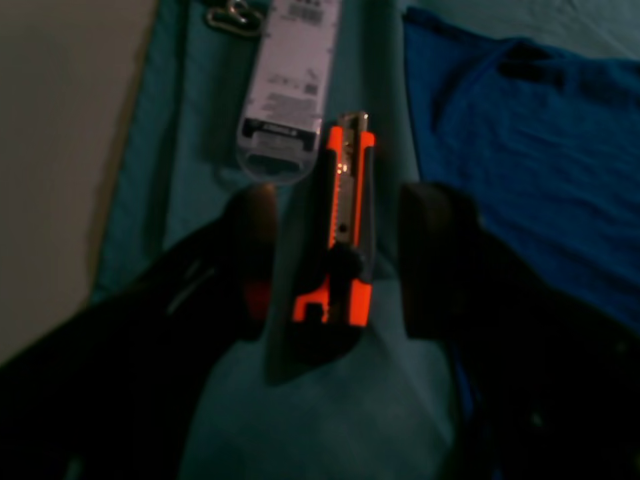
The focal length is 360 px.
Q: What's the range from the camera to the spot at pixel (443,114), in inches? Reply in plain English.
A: About 10.1 inches.
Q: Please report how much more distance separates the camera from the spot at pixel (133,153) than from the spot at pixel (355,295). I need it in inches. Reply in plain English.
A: Around 1.4 inches deeper.
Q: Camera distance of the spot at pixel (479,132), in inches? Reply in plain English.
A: 10.1 inches or so.
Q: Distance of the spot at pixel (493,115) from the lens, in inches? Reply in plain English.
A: I'd say 10.3 inches.
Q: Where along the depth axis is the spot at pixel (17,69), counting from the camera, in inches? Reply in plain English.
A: The spot at pixel (17,69) sits about 9.4 inches away.
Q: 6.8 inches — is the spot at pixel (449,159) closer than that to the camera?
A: No
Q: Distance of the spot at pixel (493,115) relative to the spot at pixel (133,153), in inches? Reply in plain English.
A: Roughly 9.7 inches.
